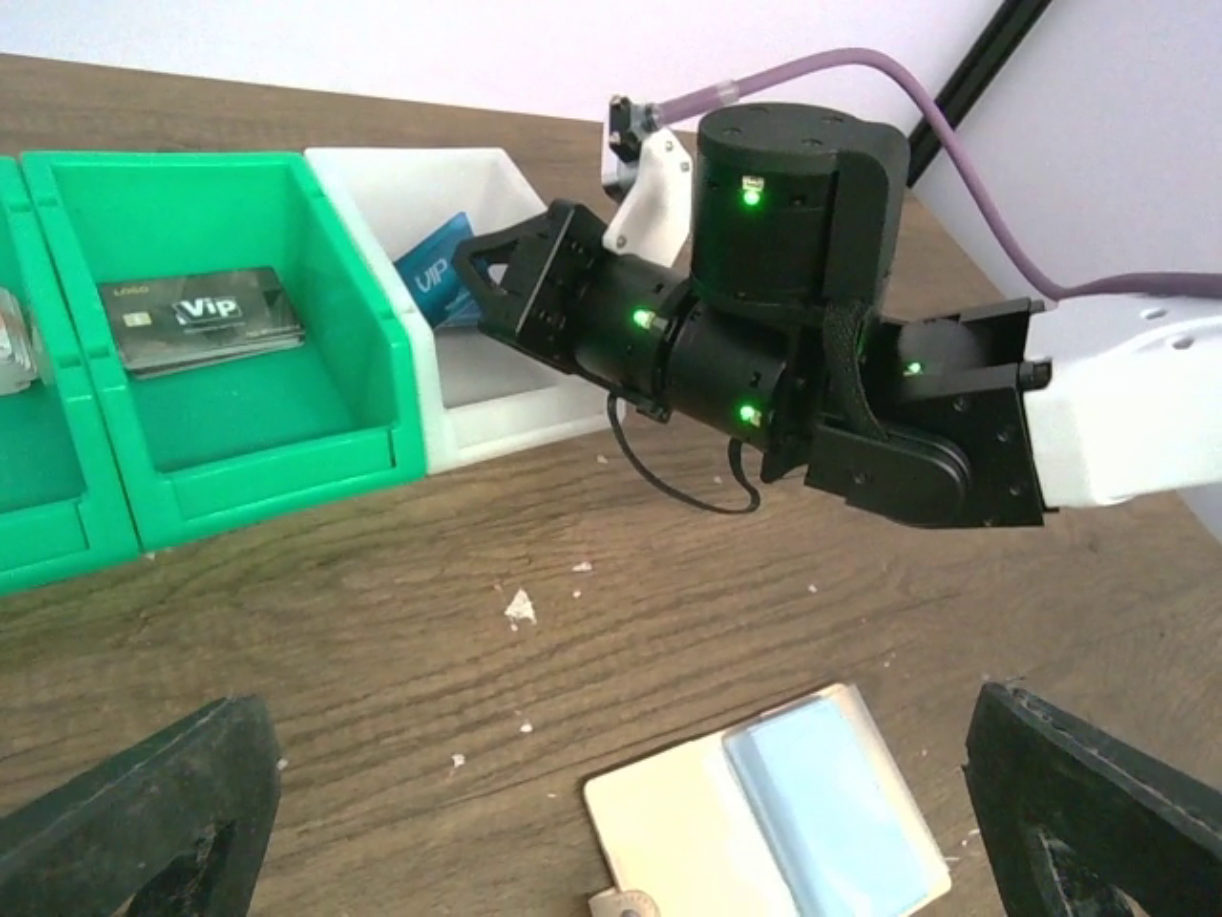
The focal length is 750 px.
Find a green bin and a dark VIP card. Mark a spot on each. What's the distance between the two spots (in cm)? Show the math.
Green bin: at (252, 405), depth ≈ 37.6 cm
Dark VIP card: at (172, 323), depth ≈ 37.9 cm
Gap in the image plane ≈ 6.0 cm
Depth gap = 37.9 - 37.6 = 0.3 cm
Distance = √(gap in the image plane² + depth gap²) = √(6.0² + 0.3²) = 6.0 cm
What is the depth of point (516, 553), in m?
0.38
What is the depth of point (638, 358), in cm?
31.1
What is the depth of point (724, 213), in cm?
24.8
